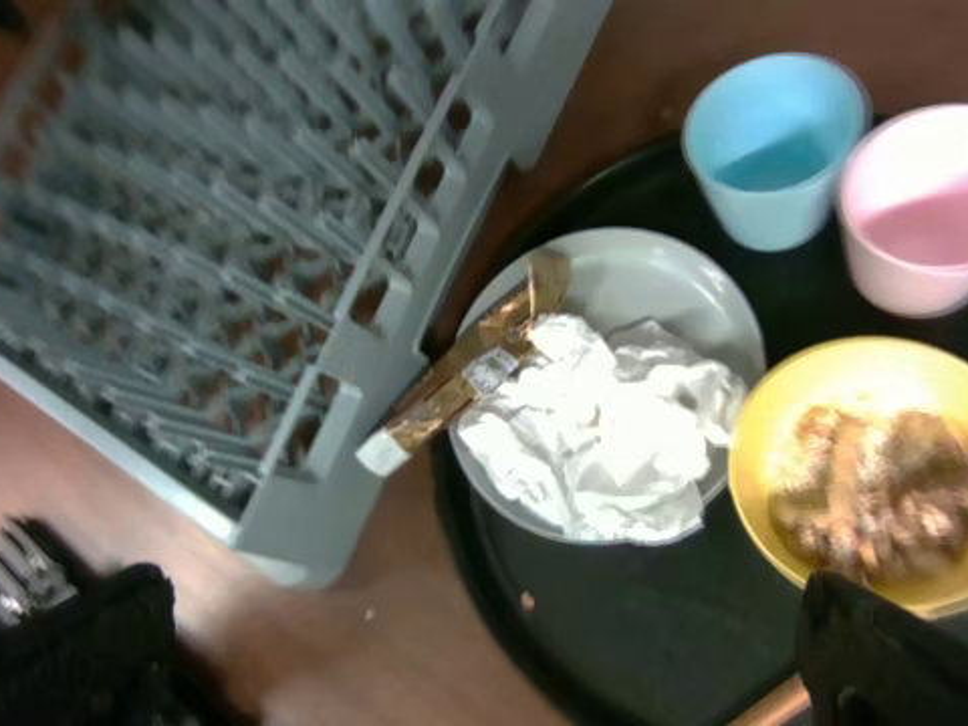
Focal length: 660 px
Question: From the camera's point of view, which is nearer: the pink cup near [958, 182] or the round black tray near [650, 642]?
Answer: The pink cup

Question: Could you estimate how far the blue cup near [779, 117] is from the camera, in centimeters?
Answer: 33.5 cm

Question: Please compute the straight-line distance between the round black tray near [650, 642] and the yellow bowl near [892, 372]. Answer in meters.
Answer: 0.181 m

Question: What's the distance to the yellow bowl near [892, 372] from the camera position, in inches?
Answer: 12.0 in

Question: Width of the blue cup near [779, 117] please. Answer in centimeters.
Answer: 7.9 cm

